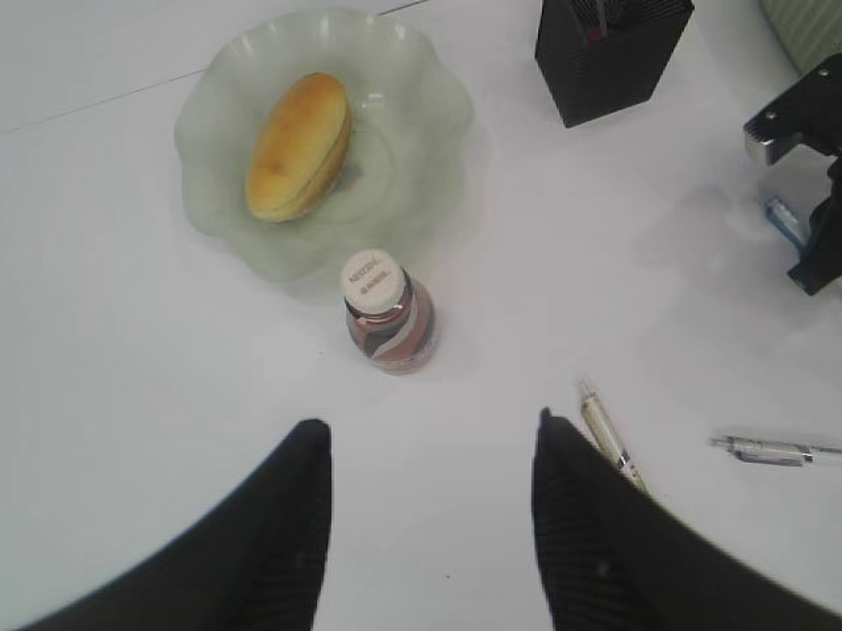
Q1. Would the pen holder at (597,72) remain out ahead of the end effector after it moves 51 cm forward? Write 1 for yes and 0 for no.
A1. 0

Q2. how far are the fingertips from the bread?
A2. 37 cm in a straight line.

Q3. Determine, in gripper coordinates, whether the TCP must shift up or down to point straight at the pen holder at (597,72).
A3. The gripper should go up.

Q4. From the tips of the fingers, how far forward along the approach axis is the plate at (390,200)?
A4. Roughly 40 cm.

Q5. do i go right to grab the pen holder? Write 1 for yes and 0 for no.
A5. 1

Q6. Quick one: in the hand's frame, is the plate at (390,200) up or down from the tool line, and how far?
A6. It's 4 cm down.

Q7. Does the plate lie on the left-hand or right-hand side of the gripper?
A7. Left, that's it.

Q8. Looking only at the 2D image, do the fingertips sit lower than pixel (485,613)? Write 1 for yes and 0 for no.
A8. 0.

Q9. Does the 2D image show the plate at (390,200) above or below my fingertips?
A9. In the 2D image, the plate at (390,200) is above the fingertips.

